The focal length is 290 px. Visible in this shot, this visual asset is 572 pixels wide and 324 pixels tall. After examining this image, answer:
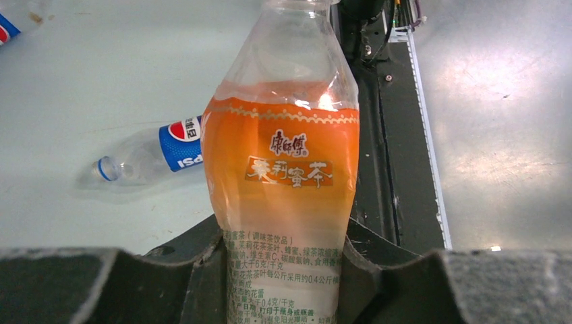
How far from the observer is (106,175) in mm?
348

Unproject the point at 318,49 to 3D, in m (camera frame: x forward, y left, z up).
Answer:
(0.103, -0.011, 0.040)

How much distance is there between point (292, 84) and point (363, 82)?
378mm

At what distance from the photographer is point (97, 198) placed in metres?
0.363

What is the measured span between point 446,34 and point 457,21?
0.038 metres

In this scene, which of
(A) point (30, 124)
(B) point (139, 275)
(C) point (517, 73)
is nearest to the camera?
(B) point (139, 275)

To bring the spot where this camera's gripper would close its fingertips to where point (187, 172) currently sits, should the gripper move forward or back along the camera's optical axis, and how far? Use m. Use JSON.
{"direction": "forward", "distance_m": 0.231}

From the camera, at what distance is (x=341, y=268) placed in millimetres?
83

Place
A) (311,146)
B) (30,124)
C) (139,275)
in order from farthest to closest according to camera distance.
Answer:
1. (30,124)
2. (311,146)
3. (139,275)

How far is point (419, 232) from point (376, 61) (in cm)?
25.5

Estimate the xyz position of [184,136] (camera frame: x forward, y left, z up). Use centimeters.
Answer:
(33.8, 12.1, 3.1)

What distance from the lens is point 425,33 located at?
476 millimetres

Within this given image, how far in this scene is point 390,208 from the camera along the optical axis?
14.87 inches

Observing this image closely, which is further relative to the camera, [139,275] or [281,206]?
[281,206]

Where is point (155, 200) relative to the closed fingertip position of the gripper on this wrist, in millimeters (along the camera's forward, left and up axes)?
(217, 166, -30)

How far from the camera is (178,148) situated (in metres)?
0.336

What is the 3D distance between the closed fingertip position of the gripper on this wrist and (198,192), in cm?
25.1

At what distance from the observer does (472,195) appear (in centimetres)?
39.1

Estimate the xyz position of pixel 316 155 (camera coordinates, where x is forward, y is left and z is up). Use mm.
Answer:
(78, -8, 2)

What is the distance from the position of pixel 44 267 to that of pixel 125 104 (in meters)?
0.434

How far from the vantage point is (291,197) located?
7.8 centimetres

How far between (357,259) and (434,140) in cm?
40.0

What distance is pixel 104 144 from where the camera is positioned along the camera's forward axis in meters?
0.386

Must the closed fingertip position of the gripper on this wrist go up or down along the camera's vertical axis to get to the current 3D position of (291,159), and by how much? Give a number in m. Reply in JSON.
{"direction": "up", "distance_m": 0.018}

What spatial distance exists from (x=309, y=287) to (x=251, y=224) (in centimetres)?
2.5

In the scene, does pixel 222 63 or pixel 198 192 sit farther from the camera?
pixel 222 63

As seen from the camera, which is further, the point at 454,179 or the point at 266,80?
the point at 454,179
